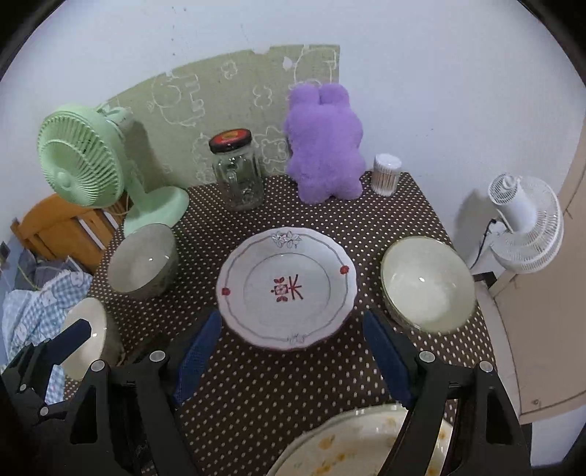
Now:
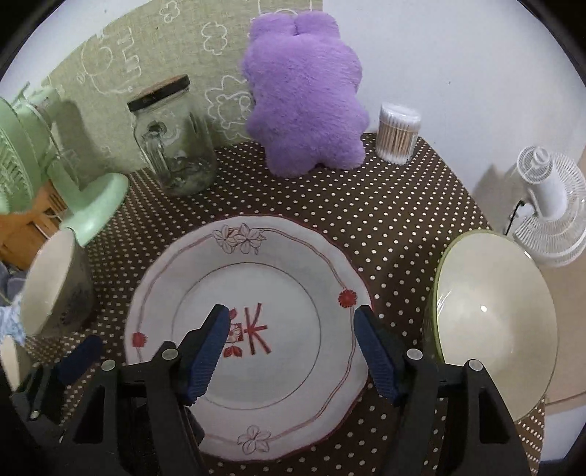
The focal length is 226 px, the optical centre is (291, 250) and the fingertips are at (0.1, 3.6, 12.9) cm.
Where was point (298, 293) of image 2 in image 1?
[318, 269]
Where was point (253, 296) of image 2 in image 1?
[293, 270]
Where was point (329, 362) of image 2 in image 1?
[334, 300]
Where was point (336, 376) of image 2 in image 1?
[338, 305]
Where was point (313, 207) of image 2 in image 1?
[327, 223]
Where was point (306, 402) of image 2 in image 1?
[322, 319]
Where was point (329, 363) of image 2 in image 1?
[334, 300]
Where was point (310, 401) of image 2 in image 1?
[324, 318]
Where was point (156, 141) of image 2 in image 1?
[232, 175]
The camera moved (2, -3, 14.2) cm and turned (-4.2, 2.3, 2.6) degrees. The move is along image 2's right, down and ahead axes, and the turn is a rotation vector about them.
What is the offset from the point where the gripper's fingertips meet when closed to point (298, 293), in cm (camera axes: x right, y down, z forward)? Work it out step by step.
In image 1: (318, 269)
Lens distortion: small
Corrected for the turn = (318, 269) rotated by (4.2, -2.3, -2.6) degrees = (309, 251)
Disparity in y = 251 − 293 = -42 px
Pixels from centre = 251 − 250 = 1 px
Depth = (focal length × move down − pixels from centre × move ahead) / disparity = (226 × (-3) − 1 × 14.2) / (-42) = (-678 − 14.2) / (-42) = -692.2 / (-42) = 16.5 cm
Right of the camera = (x − centre x) × depth / focal length = (298 − 291) × 16.5 / 226 = 0.5 cm
Down from the camera = (y − centre y) × depth / focal length = (293 − 250) × 16.5 / 226 = 3.1 cm
From the fingertips = (right, down, depth) − fingertips = (0.5, 3.1, 16.5) − (0.1, 3.6, 12.9) = (0.4, -0.5, 3.6) cm
Would the fingertips close on that exact spot? no
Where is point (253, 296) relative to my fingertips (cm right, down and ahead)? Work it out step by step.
In image 1: (293, 270)
Lens distortion: small
Corrected for the turn = (293, 270) rotated by (4.2, -2.3, -2.6) degrees = (284, 253)
Disparity in y = 253 − 296 = -43 px
Pixels from centre = 253 − 250 = 3 px
Depth = (focal length × move down − pixels from centre × move ahead) / disparity = (226 × (-3) − 3 × 14.2) / (-43) = (-678 − 42.6) / (-43) = -720.6 / (-43) = 16.8 cm
Right of the camera = (x − centre x) × depth / focal length = (253 − 291) × 16.8 / 226 = -2.8 cm
Down from the camera = (y − centre y) × depth / focal length = (296 − 250) × 16.8 / 226 = 3.4 cm
From the fingertips = (right, down, depth) − fingertips = (-2.8, 3.4, 16.8) − (0.1, 3.6, 12.9) = (-2.9, -0.2, 3.9) cm
Would the fingertips close on that exact spot? no
